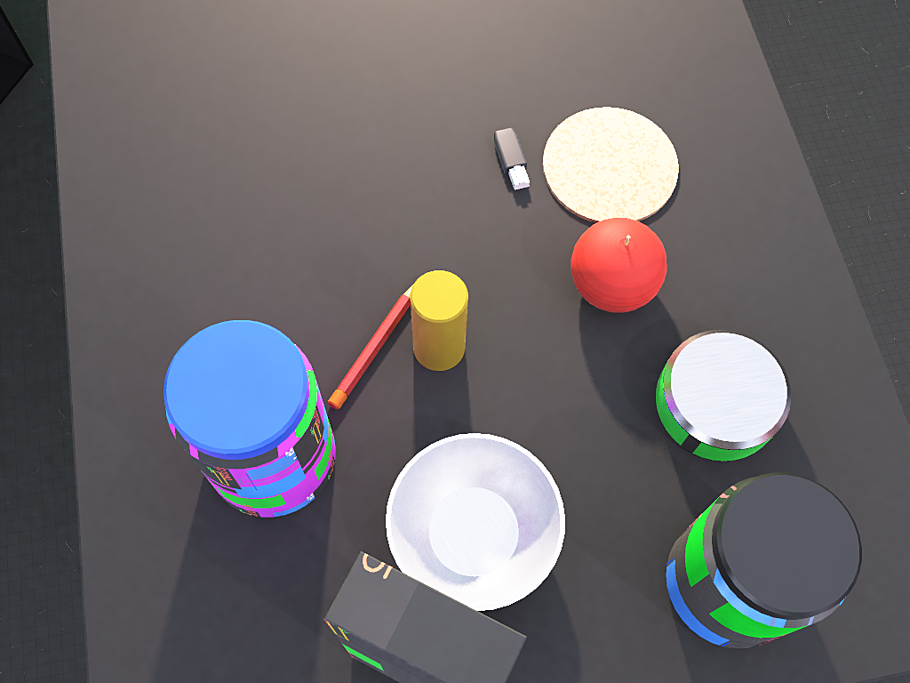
viewer distance to the can seen at (722,395):
26.4 in.
depth of the cylinder seen at (439,319):
25.0 in.
point (720,431) depth estimate:
26.1 in.
the pencil seen at (371,350) distance from viewpoint:
27.9 in.
measured depth of point (283,471):
23.1 in.
depth reading for the jar seen at (251,417):
21.7 in.
the cylinder seen at (439,319) distance from the jar seen at (251,417):
5.6 in.
